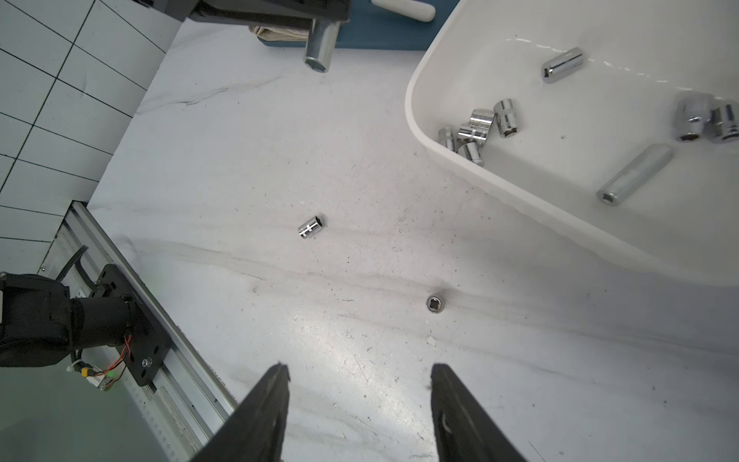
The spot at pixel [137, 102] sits 0.52 m from the camera.
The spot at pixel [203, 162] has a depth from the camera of 0.40 m.
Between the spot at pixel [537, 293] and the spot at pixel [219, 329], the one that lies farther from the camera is the spot at pixel [219, 329].
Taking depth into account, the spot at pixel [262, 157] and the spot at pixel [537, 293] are 0.35 m apart.
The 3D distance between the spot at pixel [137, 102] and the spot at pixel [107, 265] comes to 0.31 m.
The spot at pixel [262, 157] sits 0.36 m from the camera.
